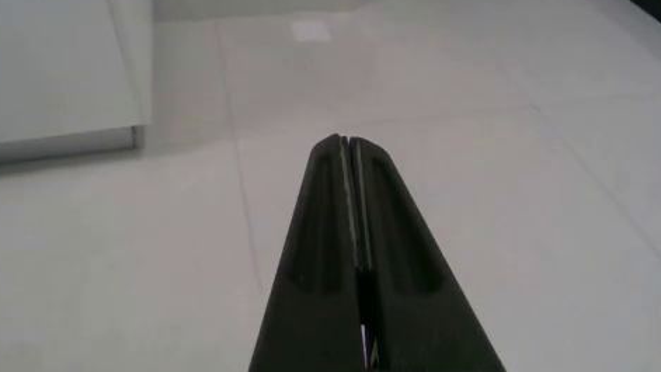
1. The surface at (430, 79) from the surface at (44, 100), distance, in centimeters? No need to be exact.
approximately 91 centimeters
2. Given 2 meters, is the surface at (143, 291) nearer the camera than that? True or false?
true
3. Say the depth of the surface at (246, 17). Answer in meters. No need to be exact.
approximately 1.36 meters
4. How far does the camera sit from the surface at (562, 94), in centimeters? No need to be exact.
approximately 125 centimeters
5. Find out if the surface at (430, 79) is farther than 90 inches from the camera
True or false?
false
